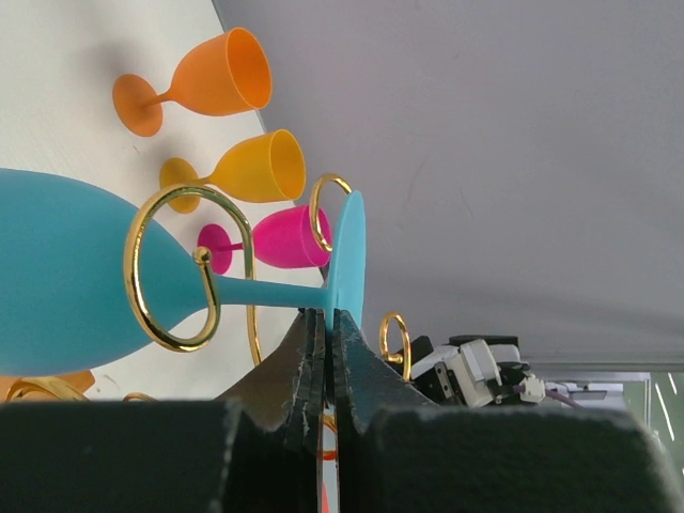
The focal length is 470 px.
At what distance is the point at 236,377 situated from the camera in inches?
26.75

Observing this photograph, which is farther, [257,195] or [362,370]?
[257,195]

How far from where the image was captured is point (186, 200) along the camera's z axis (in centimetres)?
61.7

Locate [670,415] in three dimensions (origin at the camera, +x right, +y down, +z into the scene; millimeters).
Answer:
(2421, 1169, 3404)

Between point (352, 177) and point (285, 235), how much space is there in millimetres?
360

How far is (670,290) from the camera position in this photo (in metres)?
0.843

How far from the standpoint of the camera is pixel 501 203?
0.846 meters

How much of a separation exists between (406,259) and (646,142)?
45.6 centimetres

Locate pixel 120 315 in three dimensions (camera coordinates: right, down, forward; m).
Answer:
(-0.062, 0.016, 0.127)

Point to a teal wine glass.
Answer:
(2,278)

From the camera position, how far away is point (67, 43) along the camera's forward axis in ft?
1.584

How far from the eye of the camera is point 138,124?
0.557 metres

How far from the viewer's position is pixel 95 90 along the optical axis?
508 mm

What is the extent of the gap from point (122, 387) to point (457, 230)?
642mm

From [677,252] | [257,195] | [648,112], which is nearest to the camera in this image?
[257,195]

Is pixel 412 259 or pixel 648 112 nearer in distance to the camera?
pixel 648 112

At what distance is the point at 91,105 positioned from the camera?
0.502m

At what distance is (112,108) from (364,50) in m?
0.419
